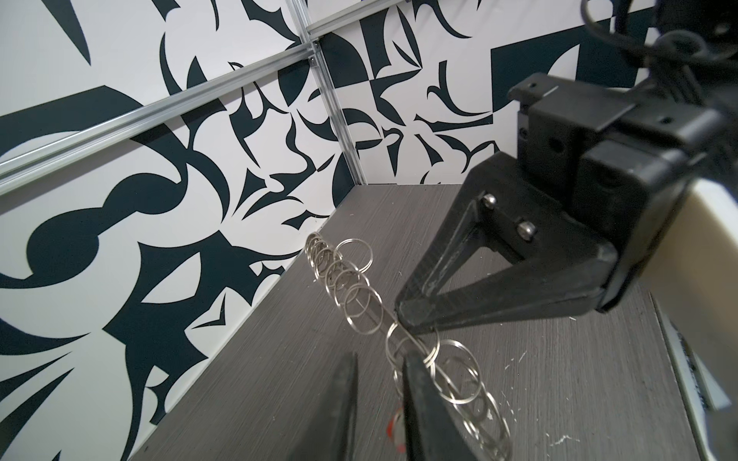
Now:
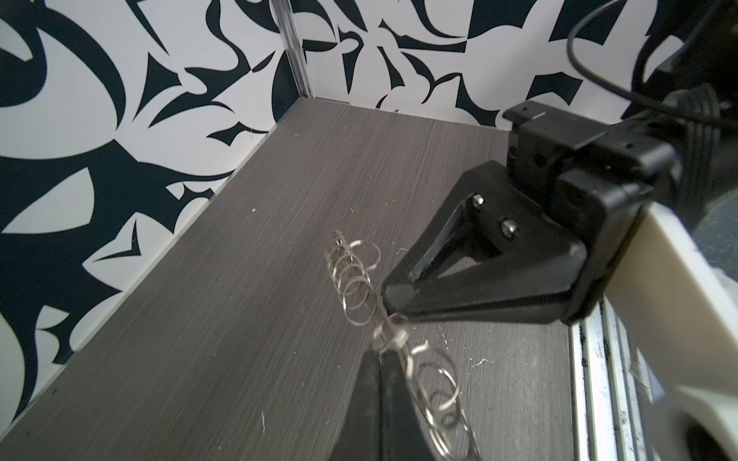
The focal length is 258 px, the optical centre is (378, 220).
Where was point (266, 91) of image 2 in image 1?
[327, 184]
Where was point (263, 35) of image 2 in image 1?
[325, 144]
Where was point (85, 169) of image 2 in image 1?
[198, 254]
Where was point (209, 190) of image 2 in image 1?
[281, 267]
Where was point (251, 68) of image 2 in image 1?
[317, 169]
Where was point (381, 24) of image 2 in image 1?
[415, 118]
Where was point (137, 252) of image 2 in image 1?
[223, 322]
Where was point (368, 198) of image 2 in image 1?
[415, 260]
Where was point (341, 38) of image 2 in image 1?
[385, 135]
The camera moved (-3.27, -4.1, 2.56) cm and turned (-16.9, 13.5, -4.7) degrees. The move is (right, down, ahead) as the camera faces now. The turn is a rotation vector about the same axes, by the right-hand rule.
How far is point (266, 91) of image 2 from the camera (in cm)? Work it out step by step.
In image 1: (327, 184)
Lens distortion: small, but non-square pixels can throw off triangulation
Depth: about 69.8 cm
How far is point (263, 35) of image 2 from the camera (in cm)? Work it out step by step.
In image 1: (325, 144)
Lens distortion: small, but non-square pixels can throw off triangulation
Depth: about 64.9 cm
